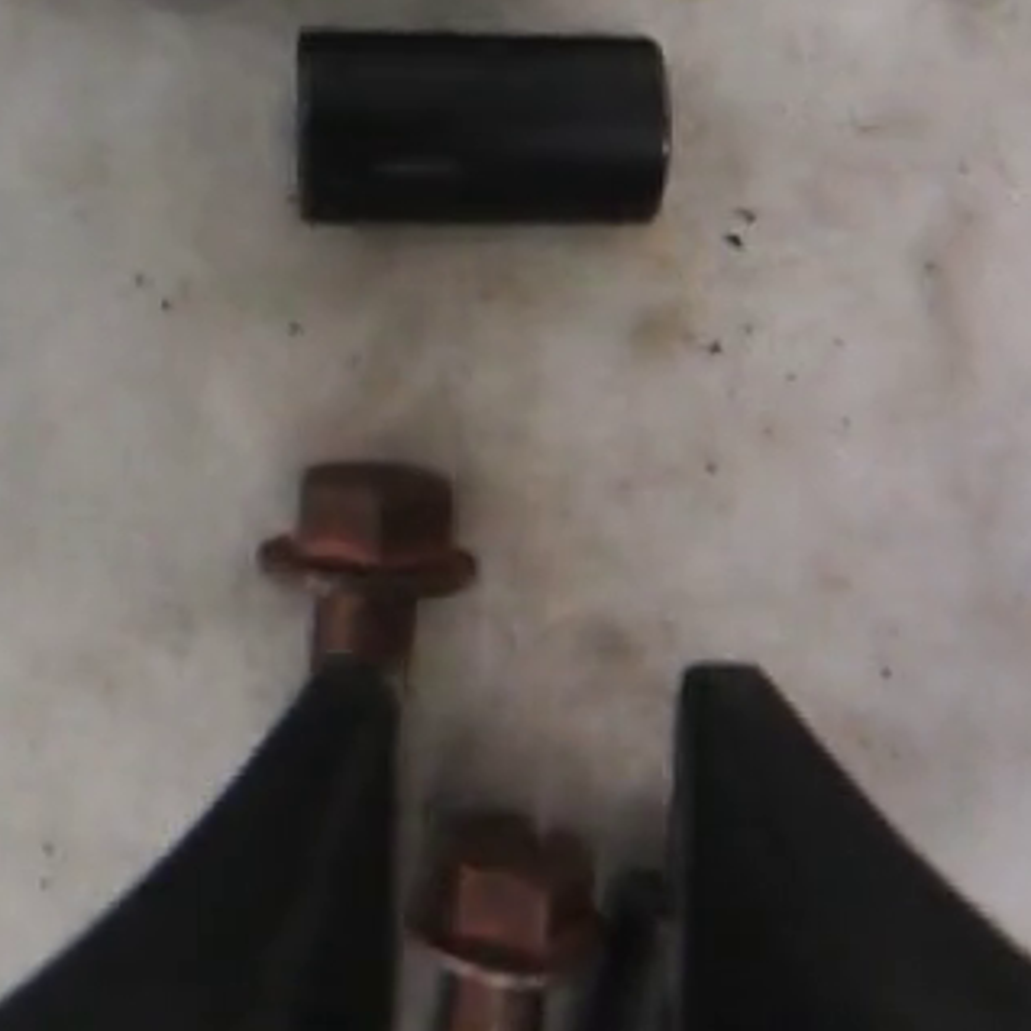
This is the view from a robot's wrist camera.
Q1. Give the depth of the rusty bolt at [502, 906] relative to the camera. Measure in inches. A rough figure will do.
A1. Along the camera's viewing axis, the rusty bolt at [502, 906] is 6 inches out.

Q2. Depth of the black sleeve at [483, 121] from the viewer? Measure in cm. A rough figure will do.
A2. Relative to the camera, the black sleeve at [483, 121] sits at a depth of 14 centimetres.

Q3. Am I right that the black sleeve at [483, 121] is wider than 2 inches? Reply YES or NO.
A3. NO

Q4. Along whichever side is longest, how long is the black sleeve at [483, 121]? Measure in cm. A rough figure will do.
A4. The length of the black sleeve at [483, 121] is about 3 centimetres.

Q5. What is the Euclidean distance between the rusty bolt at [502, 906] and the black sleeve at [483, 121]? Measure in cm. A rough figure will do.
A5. The actual distance between the rusty bolt at [502, 906] and the black sleeve at [483, 121] is close to 7 centimetres.

